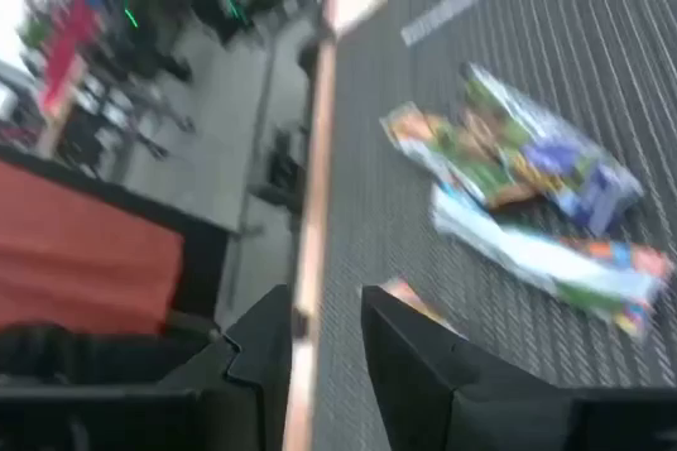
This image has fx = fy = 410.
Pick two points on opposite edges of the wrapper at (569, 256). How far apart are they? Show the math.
Actual size ≈ 13.0 cm
Opposite edges: (434, 188), (655, 299)
Size in the image = √((655 − 434)² + (299 − 188)²) = 247 px
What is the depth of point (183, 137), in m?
3.754
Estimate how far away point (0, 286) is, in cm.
150.4
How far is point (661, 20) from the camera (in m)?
0.222
